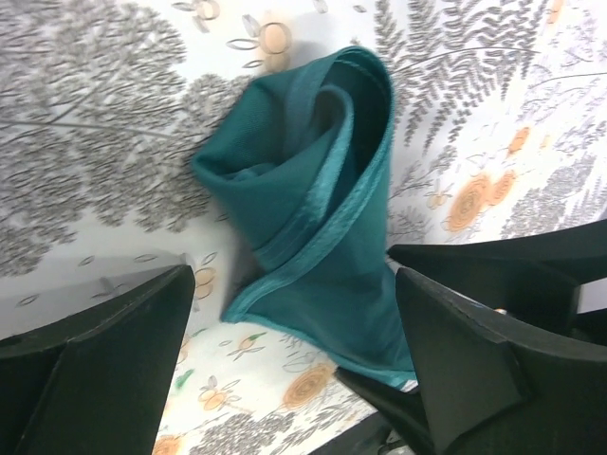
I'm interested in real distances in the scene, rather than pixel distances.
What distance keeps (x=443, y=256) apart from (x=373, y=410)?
0.782ft

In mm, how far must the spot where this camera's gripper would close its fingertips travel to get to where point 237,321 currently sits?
48

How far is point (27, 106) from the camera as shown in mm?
95

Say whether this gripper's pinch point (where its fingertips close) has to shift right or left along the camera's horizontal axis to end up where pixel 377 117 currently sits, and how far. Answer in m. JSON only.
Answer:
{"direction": "right", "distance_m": 0.031}

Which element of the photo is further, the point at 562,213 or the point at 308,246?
the point at 562,213

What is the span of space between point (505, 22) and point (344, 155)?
139 millimetres

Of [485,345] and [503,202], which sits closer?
[485,345]

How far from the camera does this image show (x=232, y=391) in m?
0.213

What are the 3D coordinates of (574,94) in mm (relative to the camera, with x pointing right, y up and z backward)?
(204, 100, -270)

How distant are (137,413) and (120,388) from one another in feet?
0.046

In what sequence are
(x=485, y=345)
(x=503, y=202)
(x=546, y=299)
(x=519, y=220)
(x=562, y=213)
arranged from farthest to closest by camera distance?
(x=562, y=213), (x=519, y=220), (x=503, y=202), (x=546, y=299), (x=485, y=345)

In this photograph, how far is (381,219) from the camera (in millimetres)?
146

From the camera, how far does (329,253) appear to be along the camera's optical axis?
0.138 meters

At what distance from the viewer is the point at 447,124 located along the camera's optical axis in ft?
0.660

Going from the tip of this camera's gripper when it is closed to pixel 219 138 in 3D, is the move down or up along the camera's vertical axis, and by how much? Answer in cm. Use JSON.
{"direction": "up", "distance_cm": 4.9}

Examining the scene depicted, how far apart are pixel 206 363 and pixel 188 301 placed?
0.055 meters

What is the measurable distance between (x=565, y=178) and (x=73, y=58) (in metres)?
0.402

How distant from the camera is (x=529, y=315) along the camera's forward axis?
7.57 inches

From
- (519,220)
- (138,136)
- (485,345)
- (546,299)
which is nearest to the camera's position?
(485,345)

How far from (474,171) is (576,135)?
0.471 feet

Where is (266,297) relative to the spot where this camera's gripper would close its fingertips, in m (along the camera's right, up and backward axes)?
(-0.012, -0.012, -0.017)

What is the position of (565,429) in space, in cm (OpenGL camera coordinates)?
(4.4, -3.2, -6.0)

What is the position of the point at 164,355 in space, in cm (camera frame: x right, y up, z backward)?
(-4.3, -4.1, -12.2)

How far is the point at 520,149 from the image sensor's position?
26.5cm

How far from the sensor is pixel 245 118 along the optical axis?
0.417ft

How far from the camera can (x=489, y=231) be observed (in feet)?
1.011

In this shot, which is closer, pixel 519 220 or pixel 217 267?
pixel 217 267
